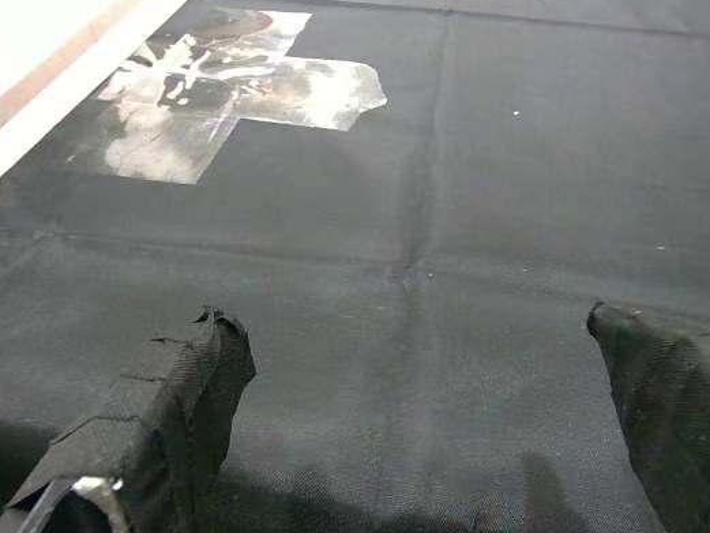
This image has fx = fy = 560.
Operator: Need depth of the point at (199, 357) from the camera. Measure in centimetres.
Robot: About 8.1 cm from the camera.
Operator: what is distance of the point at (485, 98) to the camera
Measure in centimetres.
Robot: Its depth is about 28.0 cm.
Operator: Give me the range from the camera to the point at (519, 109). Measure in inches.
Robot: Maybe 10.7 in.
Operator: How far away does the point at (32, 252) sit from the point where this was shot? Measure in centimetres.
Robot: About 20.9 cm from the camera.
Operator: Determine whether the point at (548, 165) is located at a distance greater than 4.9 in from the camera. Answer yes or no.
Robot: yes
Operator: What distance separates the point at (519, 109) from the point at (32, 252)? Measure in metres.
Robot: Roughly 0.222 m.
